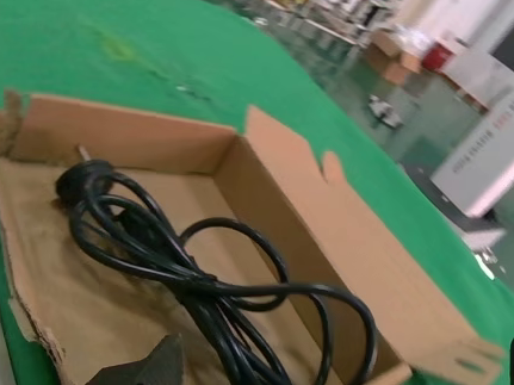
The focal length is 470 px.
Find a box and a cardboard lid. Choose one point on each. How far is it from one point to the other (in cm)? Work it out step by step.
Box: at (386, 59), depth ≈ 542.6 cm
Cardboard lid: at (419, 321), depth ≈ 40.8 cm
Offset across the image ≈ 147.6 cm
Depth offset = 542.6 - 40.8 = 501.8 cm
Straight-line distance = √(offset across the image² + depth offset²) = √(147.6² + 501.8²) = 523.1 cm
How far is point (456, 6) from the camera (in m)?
6.617
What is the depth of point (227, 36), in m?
0.792
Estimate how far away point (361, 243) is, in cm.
48.6
